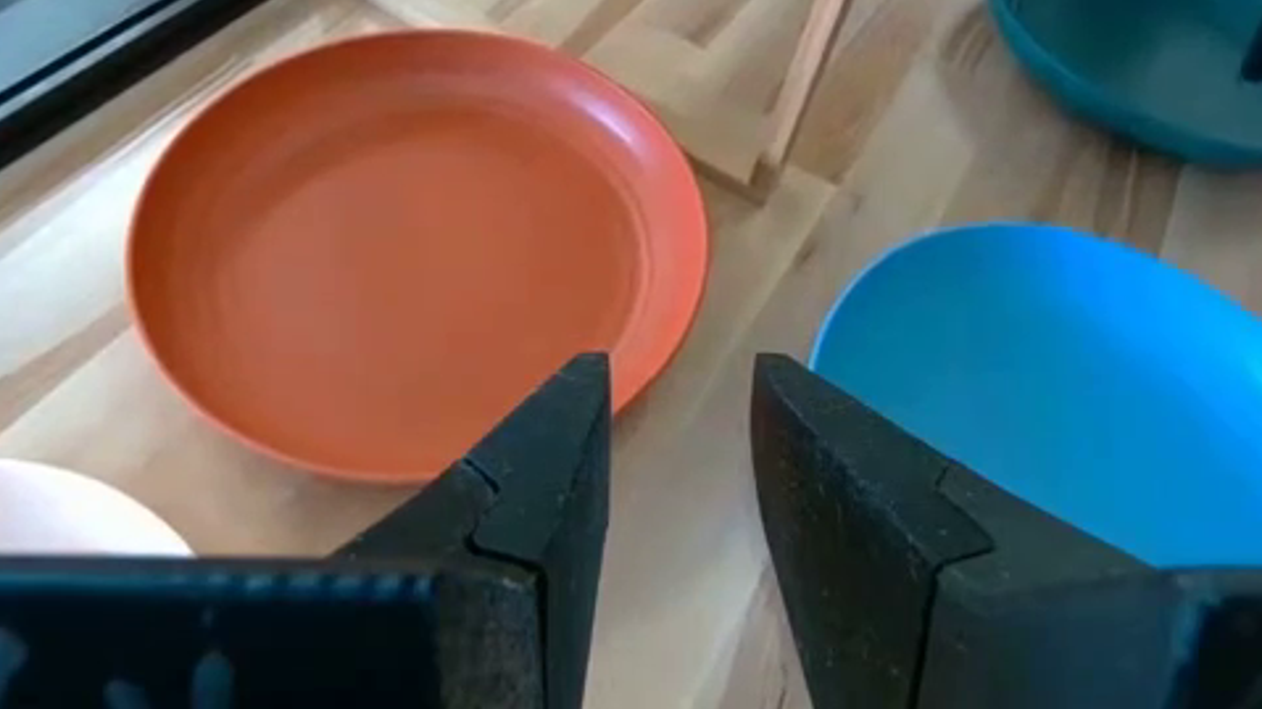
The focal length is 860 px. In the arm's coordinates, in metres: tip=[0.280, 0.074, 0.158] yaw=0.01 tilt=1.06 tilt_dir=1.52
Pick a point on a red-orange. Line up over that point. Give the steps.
Red-orange: at (399, 251)
Going straight down, the gripper lands at: (590, 707)
Offset right in the image ≈ -0.075 m
Offset up in the image ≈ 0.151 m
Image right, in the arm's axes = (cos(yaw), sin(yaw)) = (cos(0.01), sin(0.01)) = (1.000, 0.010)
Image up, in the arm's axes = (-sin(yaw), cos(yaw)) = (-0.010, 1.000)
Move = offset right * image right + offset up * image up = -0.075 * (1.000, 0.010) + 0.151 * (-0.010, 1.000) = (-0.077, 0.150) m
Goal = tip + move = (0.280, 0.074) + (-0.077, 0.150) = (0.203, 0.224) m
Length of the move = sqrt((-0.077)^2 + 0.150^2) = 0.169 m
Lined up to begin with (within 0.02 m)? 0.169 >= 0.02, so no
